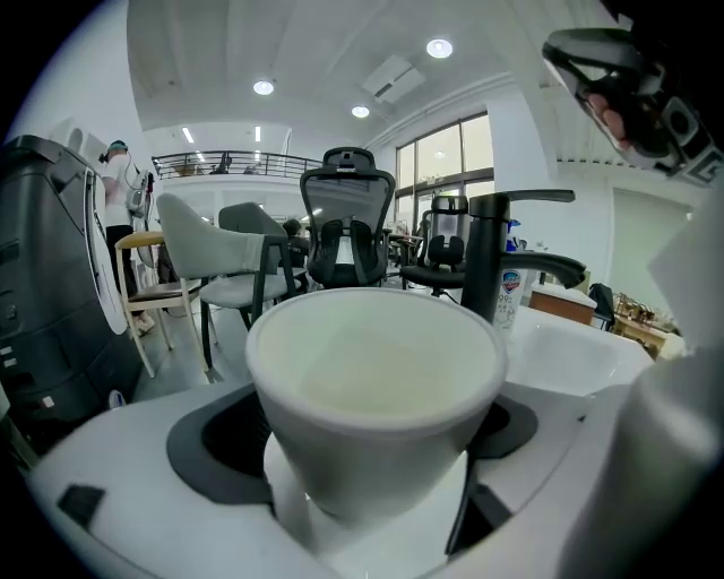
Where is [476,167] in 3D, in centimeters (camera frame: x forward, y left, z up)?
(308.5, -264.5, 289.9)

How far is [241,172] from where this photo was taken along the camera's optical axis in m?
3.917

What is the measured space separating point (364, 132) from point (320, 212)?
6.417m

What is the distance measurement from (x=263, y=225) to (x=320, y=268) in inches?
15.39

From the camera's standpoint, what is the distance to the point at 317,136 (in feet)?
14.726

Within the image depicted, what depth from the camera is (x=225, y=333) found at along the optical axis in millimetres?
1036

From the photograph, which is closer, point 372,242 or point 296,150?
point 372,242

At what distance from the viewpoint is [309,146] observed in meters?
4.606

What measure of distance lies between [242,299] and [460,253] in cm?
151.9

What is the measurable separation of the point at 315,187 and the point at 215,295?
719 millimetres

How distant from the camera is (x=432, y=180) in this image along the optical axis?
4116 mm

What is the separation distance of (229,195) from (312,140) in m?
3.240

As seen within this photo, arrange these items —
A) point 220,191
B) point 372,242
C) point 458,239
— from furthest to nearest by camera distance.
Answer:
point 220,191 → point 458,239 → point 372,242

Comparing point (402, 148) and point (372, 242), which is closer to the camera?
point (372, 242)

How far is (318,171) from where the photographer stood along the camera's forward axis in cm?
77.6

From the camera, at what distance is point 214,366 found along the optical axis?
2.326ft

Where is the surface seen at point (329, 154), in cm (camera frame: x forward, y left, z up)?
(78.7, 19.1, 75.3)

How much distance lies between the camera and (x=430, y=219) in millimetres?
1467

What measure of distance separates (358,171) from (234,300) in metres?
0.811

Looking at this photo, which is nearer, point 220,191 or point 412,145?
point 220,191

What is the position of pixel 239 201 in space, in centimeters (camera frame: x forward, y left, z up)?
(433.1, 394.4, 280.8)

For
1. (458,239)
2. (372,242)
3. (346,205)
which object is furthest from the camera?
(458,239)

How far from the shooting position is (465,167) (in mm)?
3308
